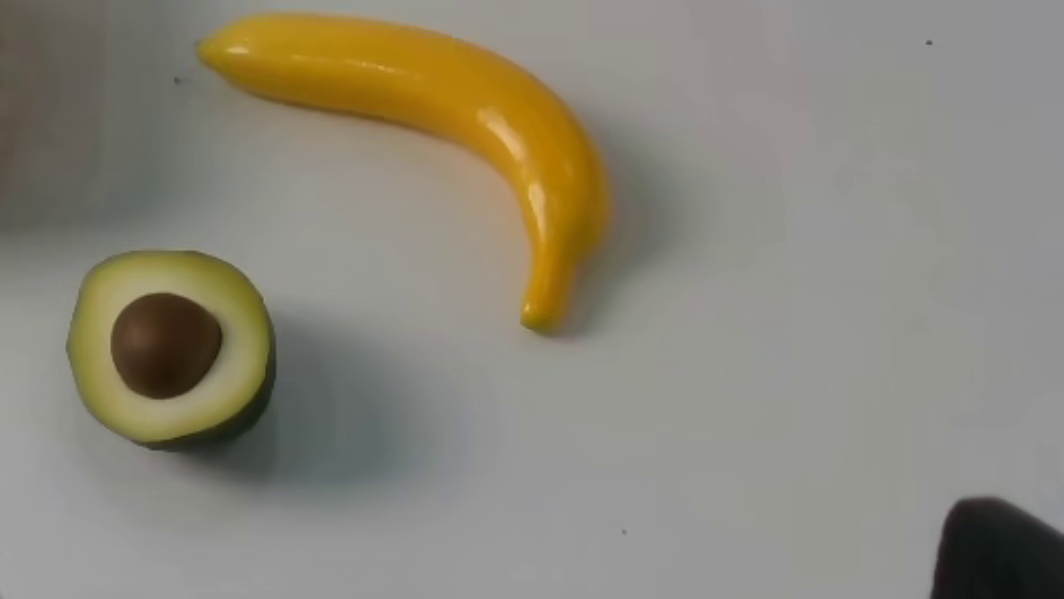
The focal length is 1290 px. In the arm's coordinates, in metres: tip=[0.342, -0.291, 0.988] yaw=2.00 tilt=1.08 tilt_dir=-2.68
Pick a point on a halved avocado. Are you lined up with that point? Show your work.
Halved avocado: at (170, 345)
Where the gripper would land if it went straight down: below the image
Error right in the image ≈ -0.074 m
Error up in the image ≈ 0.166 m
Image right, in the arm's axes = (cos(yaw), sin(yaw)) = (cos(2.00), sin(2.00)) = (-0.416, 0.909)
Image up, in the arm's axes = (-sin(yaw), cos(yaw)) = (-0.909, -0.416)
Move = error right × image right + error up × image up = -0.074 × (-0.416, 0.909) + 0.166 × (-0.909, -0.416) = (-0.120, -0.136) m
New position = tip + move = (0.342, -0.291) + (-0.120, -0.136) = (0.222, -0.427) m
Length of the move = √((-0.120)² + (-0.136)²) = 0.181 m
Lined up (within 0.02 m)? 0.181 ≥ 0.02, so no
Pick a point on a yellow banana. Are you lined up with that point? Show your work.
Yellow banana: at (438, 113)
Where the gripper would land if it went straight down: below the image
Error right in the image ≈ 0.013 m
Error up in the image ≈ 0.294 m
Image right, in the arm's axes = (cos(yaw), sin(yaw)) = (cos(2.00), sin(2.00)) = (-0.416, 0.909)
Image up, in the arm's axes = (-sin(yaw), cos(yaw)) = (-0.909, -0.416)
Move = error right × image right + error up × image up = 0.013 × (-0.416, 0.909) + 0.294 × (-0.909, -0.416) = (-0.273, -0.110) m
New position = tip + move = (0.342, -0.291) + (-0.273, -0.110) = (0.069, -0.401) m
Length of the move = √((-0.273)² + (-0.110)²) = 0.294 m
Lined up (within 0.02 m)? 0.294 ≥ 0.02, so no
